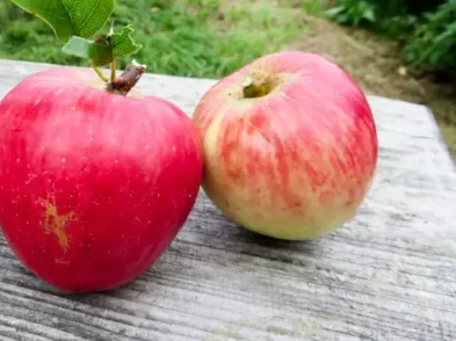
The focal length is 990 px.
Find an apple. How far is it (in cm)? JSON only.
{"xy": [89, 176], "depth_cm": 33.3}
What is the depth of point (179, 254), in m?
0.40
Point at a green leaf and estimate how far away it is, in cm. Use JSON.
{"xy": [103, 46], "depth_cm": 34.2}
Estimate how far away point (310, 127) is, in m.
0.37
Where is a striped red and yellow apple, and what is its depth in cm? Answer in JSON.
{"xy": [288, 146], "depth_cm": 36.4}
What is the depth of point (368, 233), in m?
0.41
